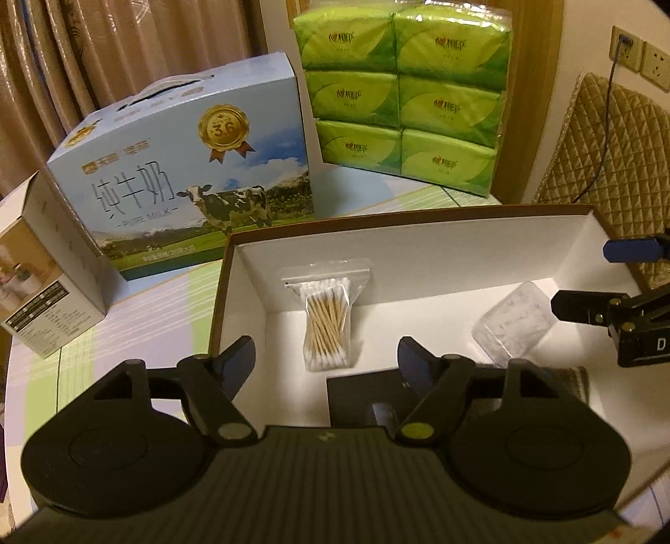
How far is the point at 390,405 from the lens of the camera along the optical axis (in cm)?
20.5

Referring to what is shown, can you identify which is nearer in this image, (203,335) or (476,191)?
(203,335)

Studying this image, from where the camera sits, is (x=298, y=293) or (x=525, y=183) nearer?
(x=298, y=293)

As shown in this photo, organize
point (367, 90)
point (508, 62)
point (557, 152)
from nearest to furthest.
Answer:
1. point (508, 62)
2. point (367, 90)
3. point (557, 152)

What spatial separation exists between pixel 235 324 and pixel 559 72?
0.881m

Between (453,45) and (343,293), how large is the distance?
0.290 m

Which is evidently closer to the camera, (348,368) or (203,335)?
(348,368)

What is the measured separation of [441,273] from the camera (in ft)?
0.913

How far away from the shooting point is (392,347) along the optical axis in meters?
0.281

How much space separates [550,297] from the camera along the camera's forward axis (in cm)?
29.0

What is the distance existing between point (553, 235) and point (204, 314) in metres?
0.373

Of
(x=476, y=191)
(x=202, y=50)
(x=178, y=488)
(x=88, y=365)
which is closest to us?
(x=178, y=488)

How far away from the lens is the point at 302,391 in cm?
26.2

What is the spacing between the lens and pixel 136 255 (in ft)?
1.098

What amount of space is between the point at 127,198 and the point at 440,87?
1.221ft

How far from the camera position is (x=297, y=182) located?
1.025ft

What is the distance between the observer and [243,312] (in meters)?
0.235

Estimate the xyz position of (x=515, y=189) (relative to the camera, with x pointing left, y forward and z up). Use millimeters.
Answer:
(-542, 765, 225)

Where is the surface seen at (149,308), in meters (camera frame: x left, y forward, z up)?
(0.216, 0.334, -0.050)

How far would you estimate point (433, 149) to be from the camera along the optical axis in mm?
381

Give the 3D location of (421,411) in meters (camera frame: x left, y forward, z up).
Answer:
(-0.023, 0.068, -0.035)

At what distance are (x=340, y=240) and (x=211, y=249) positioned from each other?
0.625ft

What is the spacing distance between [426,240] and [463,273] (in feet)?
0.219
